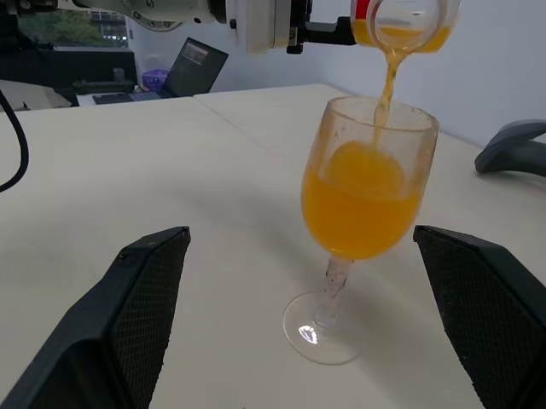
Exceeds 3.5 inches in width: the drink located at column 359, row 206? Return a boolean. false
What is the depth value of the drink located at column 359, row 206? Use inches. No need to be exact. Tell me briefly. Roughly 7 inches.
